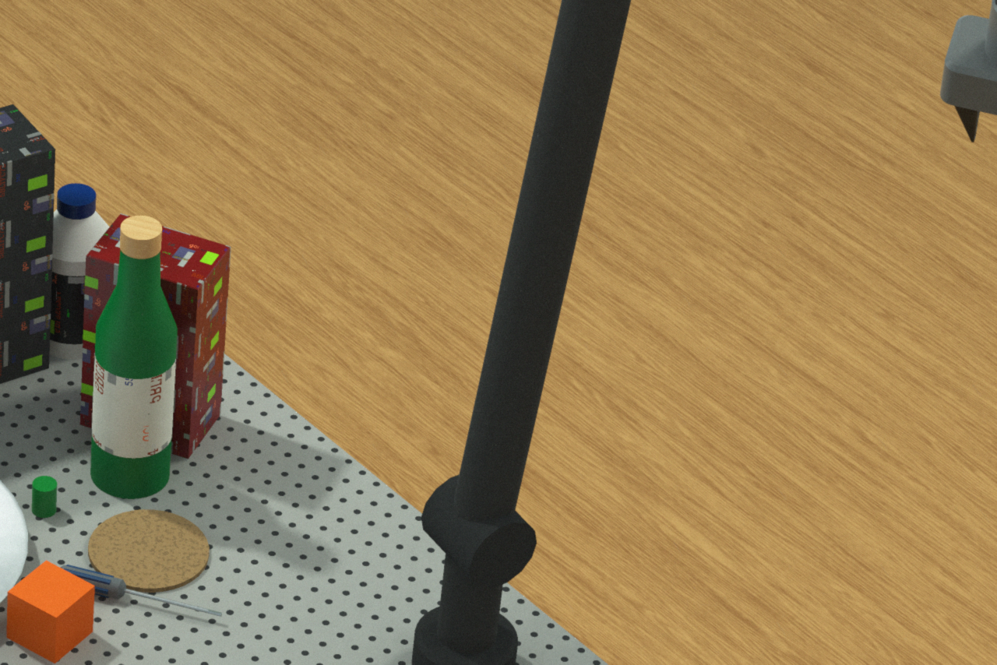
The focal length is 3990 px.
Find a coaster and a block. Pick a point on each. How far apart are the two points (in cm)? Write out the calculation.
Coaster: pixel (149, 550), depth ≈ 294.8 cm
Block: pixel (50, 611), depth ≈ 282.5 cm
Offset across the image ≈ 7.0 cm
Depth offset = 294.8 - 282.5 = 12.3 cm
Straight-line distance = sqrt(offset across the image^2 + depth offset^2) = sqrt(7.0^2 + 12.3^2) = 14.2 cm
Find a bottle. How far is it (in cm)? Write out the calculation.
Pixel: (134, 372)
Edge pixels: (95, 355), (175, 359)
Apparent size = sqrt((175 - 95)^2 + (359 - 355)^2) = 80 px
Actual size ≈ 5.9 cm
Depth = focal length * actual size / apparent size = 3990 * 5.9 / 80 = 294.3 cm
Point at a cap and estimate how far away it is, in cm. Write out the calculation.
Pixel: (44, 497)
Edge pixels: (44, 476), (44, 517)
Apparent size = 517 - 476 = 41 px
Actual size ≈ 3.1 cm
Depth = focal length * actual size / apparent size = 3990 * 3.1 / 41 = 301.7 cm
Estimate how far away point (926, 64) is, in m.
5.192
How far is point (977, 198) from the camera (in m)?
4.960
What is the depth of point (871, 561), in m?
4.384
